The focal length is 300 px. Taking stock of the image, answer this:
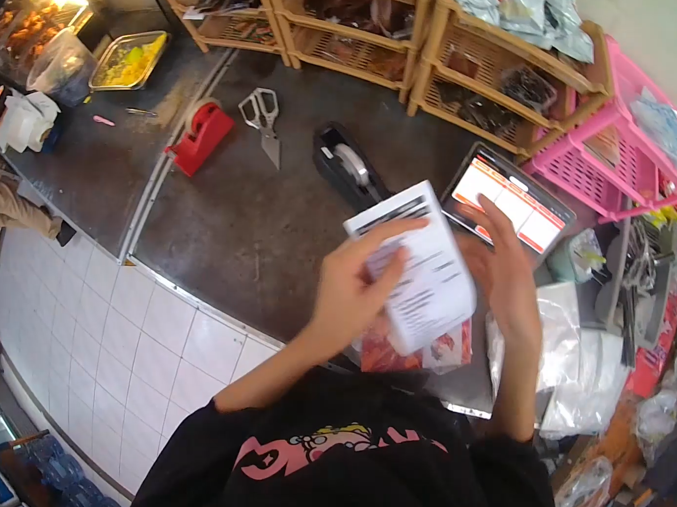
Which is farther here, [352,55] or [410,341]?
[352,55]

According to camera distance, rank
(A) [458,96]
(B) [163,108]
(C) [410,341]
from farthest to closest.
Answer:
(B) [163,108] → (A) [458,96] → (C) [410,341]

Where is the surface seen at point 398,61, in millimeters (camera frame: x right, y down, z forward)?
(127, -409, 538)

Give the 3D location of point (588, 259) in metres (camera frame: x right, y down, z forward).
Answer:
(0.506, 0.021, 0.456)

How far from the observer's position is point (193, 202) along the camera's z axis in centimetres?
60.0

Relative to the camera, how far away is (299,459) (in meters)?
0.209

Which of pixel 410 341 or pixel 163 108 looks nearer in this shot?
pixel 410 341

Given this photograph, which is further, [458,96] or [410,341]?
[458,96]

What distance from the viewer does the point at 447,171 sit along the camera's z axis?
0.643m

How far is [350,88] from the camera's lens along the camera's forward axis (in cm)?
61.5

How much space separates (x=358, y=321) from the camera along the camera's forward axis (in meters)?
0.253

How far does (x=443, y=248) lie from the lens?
0.842 feet

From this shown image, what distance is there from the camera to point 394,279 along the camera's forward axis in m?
0.251

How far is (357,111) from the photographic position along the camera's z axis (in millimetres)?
618

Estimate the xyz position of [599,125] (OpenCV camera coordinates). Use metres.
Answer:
(0.423, -0.199, 0.315)

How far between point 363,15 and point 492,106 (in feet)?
1.128

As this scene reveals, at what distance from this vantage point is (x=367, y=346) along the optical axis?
427mm

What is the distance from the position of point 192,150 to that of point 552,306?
33.32 inches

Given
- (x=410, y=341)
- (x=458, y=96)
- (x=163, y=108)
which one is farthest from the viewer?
(x=163, y=108)

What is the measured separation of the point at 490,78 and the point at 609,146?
27.8 centimetres

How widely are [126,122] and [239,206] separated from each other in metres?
0.487

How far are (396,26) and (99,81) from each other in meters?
0.950

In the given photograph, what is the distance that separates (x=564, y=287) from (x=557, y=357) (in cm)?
16.1
